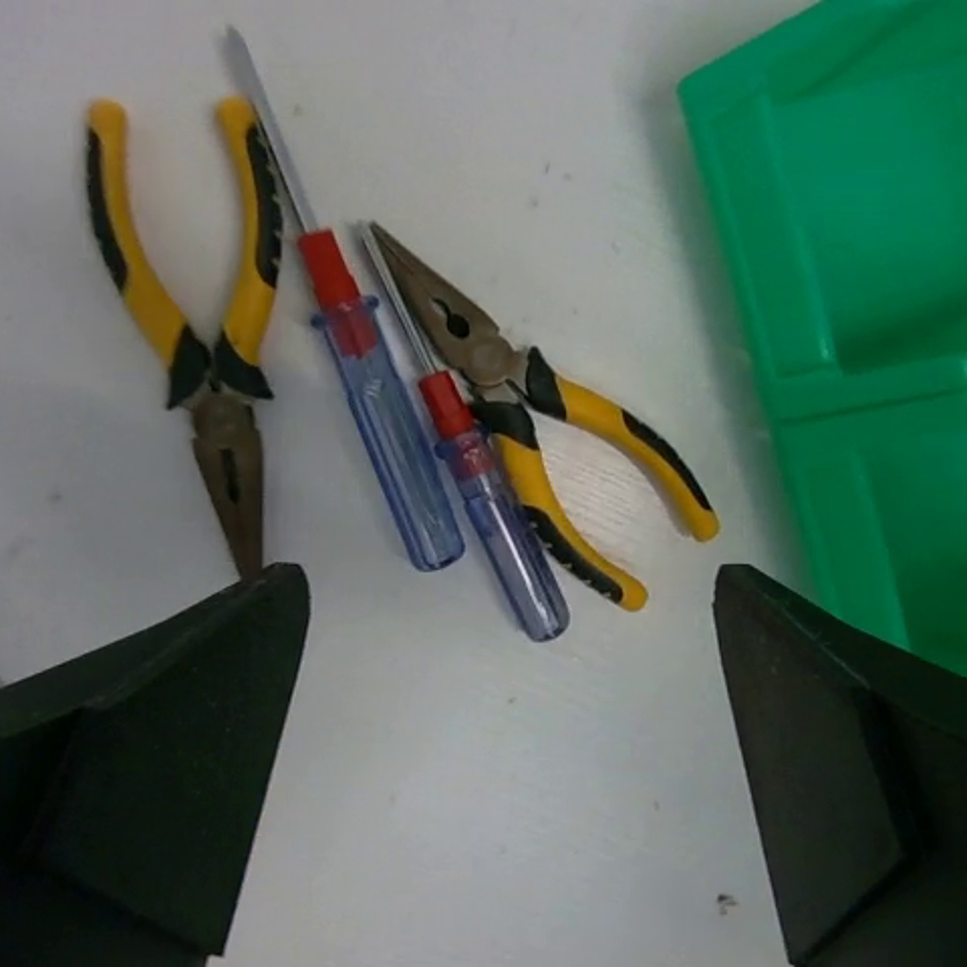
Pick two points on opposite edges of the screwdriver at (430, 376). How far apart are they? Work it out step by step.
True size ≈ 15.6 cm
Endpoints: (360, 231), (555, 636)
Size in pixels = √((555 - 360)² + (636 - 231)²) = 449 px
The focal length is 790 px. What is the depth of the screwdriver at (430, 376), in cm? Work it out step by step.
Depth = focal length × true size / size in pixels = 790 × 15.6 / 449 = 27.4 cm
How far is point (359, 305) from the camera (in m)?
0.261
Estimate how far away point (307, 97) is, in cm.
26.4
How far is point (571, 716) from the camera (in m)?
0.303
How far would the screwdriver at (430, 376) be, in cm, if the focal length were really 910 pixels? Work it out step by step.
Depth = focal length × true size / size in pixels = 910 × 15.6 / 449 = 31.6 cm
